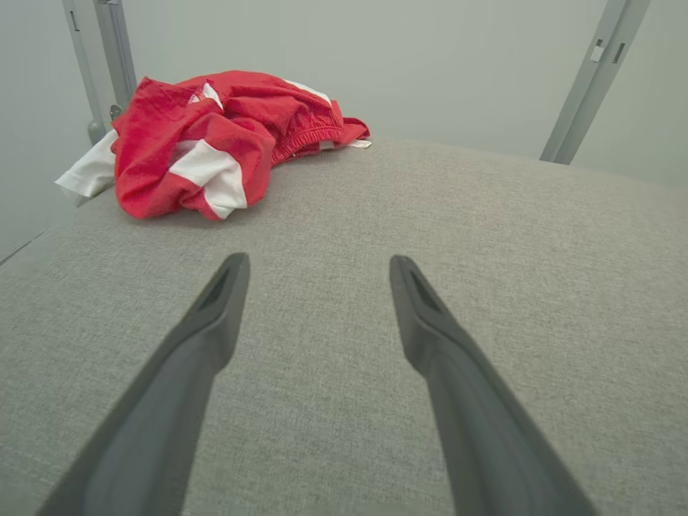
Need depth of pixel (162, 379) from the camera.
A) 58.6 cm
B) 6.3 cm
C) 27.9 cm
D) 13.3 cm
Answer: B
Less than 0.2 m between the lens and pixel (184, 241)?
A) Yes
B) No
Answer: B
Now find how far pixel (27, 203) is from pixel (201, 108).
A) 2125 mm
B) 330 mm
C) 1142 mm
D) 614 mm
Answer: D
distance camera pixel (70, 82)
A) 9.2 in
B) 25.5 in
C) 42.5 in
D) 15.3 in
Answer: B
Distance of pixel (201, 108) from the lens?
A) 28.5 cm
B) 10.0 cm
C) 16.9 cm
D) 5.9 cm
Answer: A
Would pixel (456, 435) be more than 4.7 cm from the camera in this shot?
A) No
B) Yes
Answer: B
